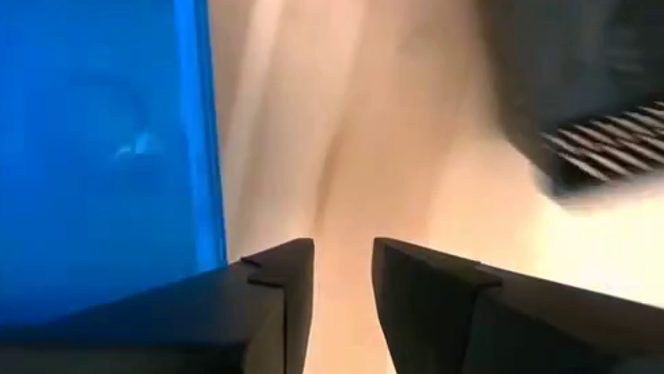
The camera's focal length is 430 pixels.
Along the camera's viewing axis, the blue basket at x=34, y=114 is 177 mm out.
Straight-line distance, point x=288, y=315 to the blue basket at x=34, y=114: 173 mm.
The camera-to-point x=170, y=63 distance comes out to 177 mm.
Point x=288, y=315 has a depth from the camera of 65 mm.
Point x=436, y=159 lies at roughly 197 mm from the camera.
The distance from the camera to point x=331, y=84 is 188 mm.
